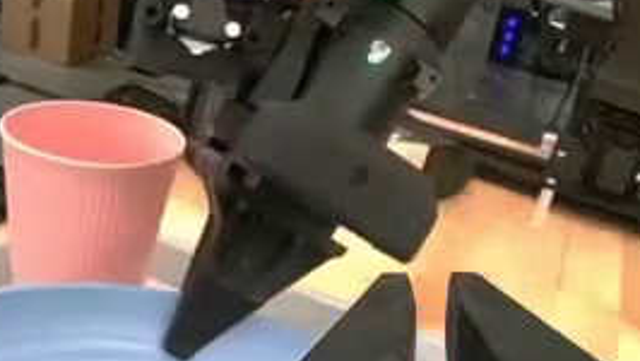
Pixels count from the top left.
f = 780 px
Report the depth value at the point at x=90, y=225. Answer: Around 34.4 centimetres
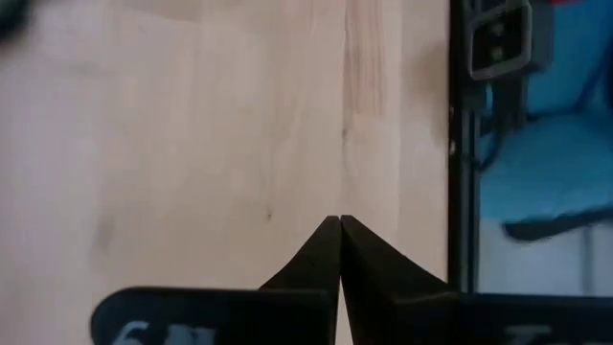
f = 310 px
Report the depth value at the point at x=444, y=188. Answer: Around 24.0 centimetres
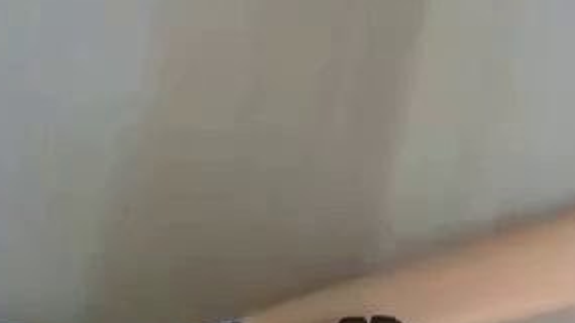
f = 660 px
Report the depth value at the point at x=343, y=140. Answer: Around 11.6 centimetres
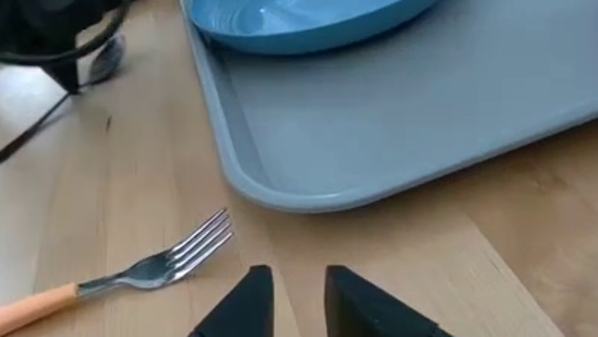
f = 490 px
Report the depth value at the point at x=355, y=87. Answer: Around 34.6 centimetres
